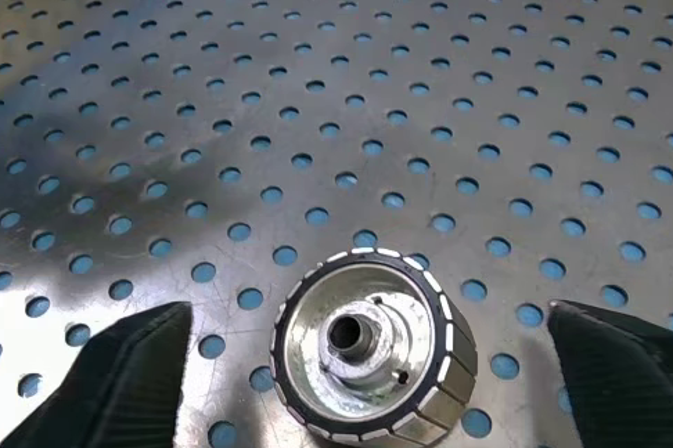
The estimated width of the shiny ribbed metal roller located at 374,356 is 0.041 meters.
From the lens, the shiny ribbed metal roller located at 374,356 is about 0.102 meters away.
